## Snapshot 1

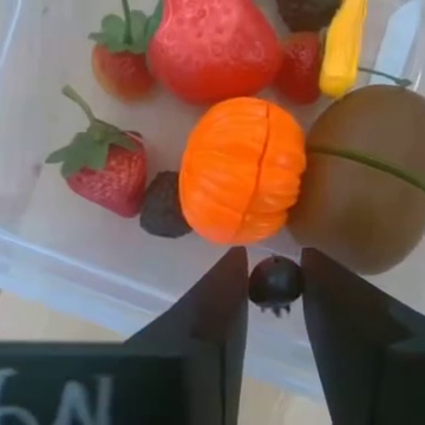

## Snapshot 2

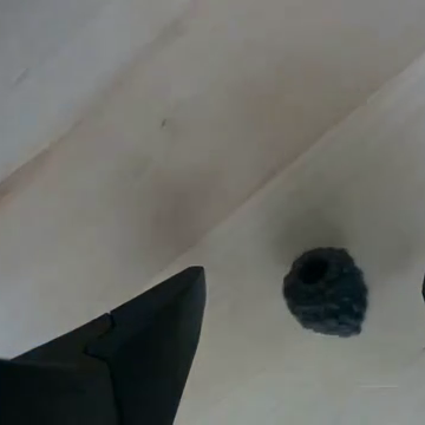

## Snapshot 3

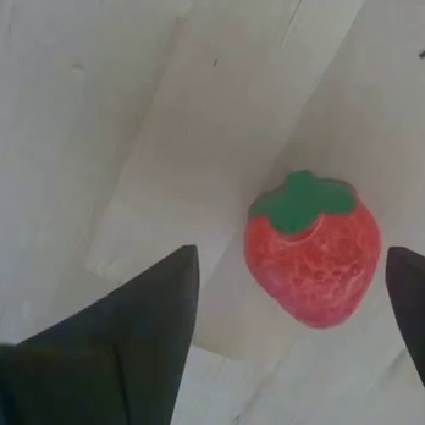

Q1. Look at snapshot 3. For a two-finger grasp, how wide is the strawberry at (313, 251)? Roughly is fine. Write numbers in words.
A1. Forty-four millimetres.

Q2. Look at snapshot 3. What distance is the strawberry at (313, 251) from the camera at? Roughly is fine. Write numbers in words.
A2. One hundred ten millimetres.

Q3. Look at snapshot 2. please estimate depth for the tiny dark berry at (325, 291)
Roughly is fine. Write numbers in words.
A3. One hundred millimetres.

